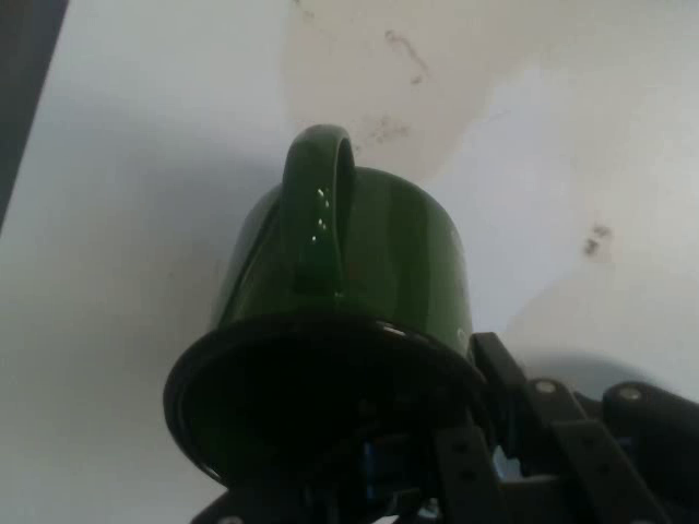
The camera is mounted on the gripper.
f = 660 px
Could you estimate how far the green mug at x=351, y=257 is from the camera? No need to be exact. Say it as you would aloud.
fifteen centimetres

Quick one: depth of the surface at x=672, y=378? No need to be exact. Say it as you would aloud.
thirty-two centimetres

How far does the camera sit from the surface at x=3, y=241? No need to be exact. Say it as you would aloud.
thirty-five centimetres

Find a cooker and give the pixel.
no cooker visible

